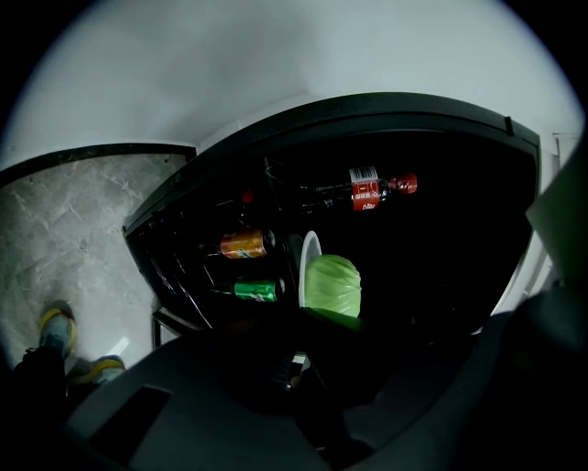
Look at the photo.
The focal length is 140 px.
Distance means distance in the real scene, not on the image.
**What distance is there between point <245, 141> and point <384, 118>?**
9.7 cm

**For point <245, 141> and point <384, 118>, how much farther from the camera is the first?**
2.4 cm

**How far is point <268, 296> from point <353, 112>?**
24.7 cm

